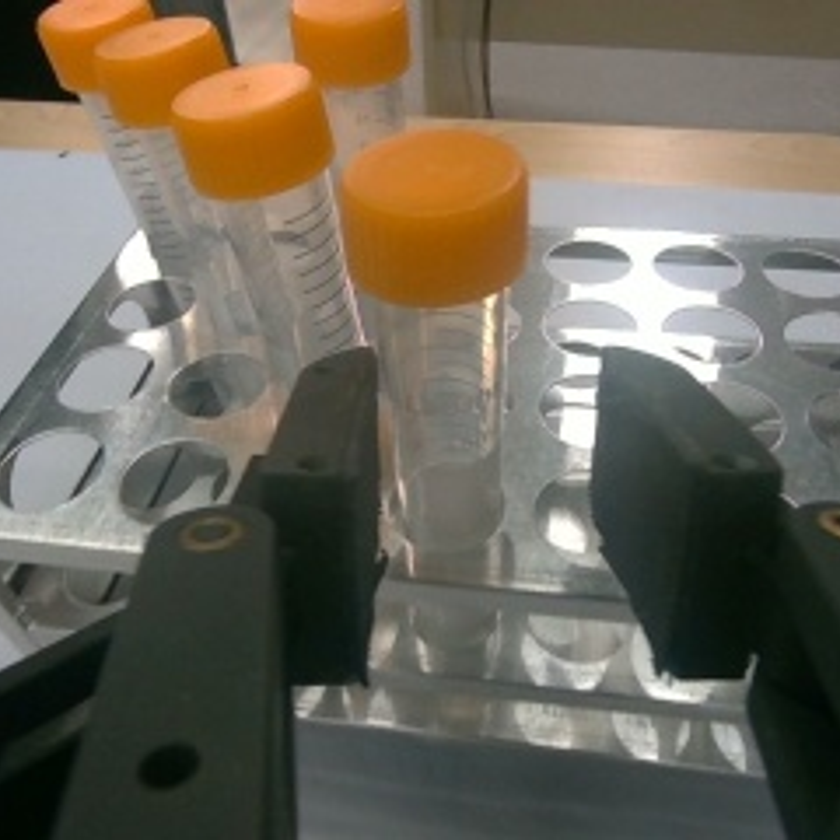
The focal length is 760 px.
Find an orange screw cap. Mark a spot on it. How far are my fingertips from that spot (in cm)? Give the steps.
Where the fingertips would meet: at (493, 478), depth ≈ 11.2 cm
Orange screw cap: at (365, 43), depth ≈ 12.8 cm
Ahead = object depth - fingertip depth = 12.8 - 11.2 = 1.6 cm
Right of the fingertips ≈ -2.0 cm
Down from the fingertips ≈ -7.2 cm
Total distance = √(ahead² + right² + down²) = √(1.6² + (-2.0)² + (-7.2)²) = 7.6 cm
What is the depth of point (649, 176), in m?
0.374
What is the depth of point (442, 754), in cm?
16.8
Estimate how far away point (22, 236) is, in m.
0.324
